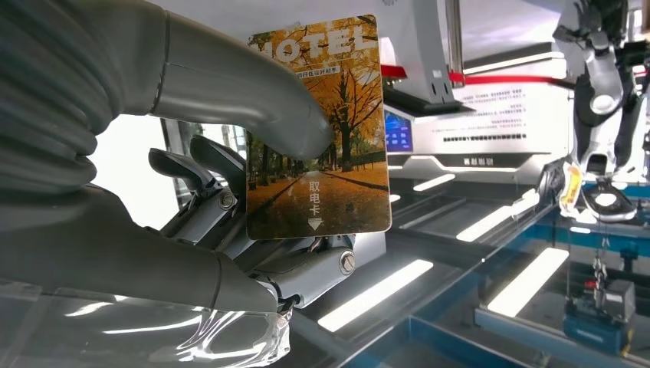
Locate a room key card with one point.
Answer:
(349, 153)

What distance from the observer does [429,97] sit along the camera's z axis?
1317 mm

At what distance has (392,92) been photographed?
140.6 cm

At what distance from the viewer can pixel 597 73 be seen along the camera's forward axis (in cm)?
144.9
